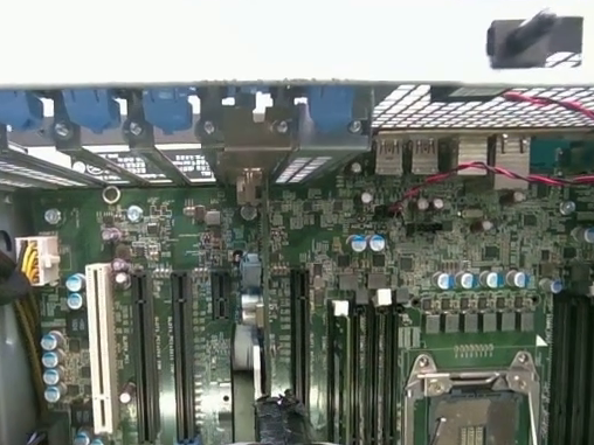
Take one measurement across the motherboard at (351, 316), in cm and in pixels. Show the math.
Physical size ≈ 27.6 cm
Edges: (40, 309), (554, 322)
Size in the image = √((554 − 40)² + (322 − 309)²) = 514 px
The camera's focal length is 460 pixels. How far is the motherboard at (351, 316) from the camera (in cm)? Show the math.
Depth = focal length × physical size / size in the image = 460 × 27.6 / 514 = 24.7 cm
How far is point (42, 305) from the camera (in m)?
0.238
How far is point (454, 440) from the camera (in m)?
0.253
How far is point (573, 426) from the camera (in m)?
0.255
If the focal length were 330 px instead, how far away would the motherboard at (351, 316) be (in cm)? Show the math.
Depth = focal length × physical size / size in the image = 330 × 27.6 / 514 = 17.7 cm
